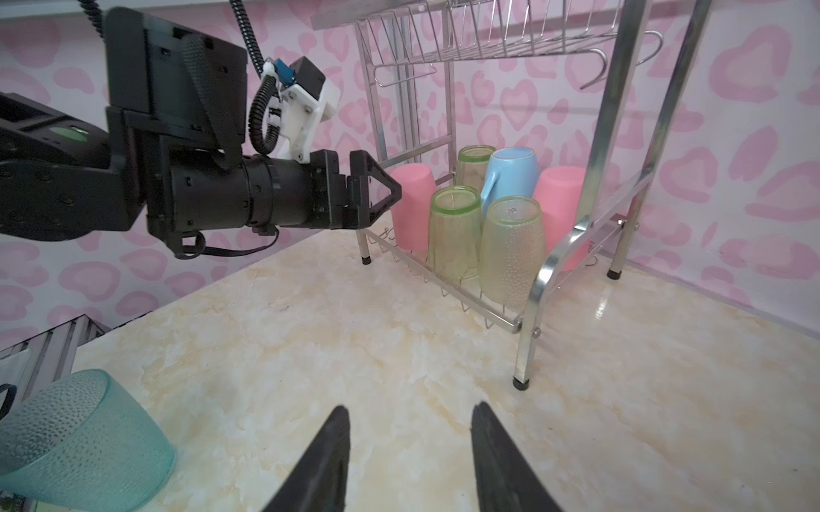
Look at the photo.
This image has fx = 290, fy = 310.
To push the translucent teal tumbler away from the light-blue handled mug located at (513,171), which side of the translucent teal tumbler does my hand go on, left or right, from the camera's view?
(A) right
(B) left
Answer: (A) right
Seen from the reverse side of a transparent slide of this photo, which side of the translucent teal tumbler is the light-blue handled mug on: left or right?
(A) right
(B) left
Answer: (B) left
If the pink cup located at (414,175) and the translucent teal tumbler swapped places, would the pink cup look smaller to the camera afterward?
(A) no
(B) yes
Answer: (A) no
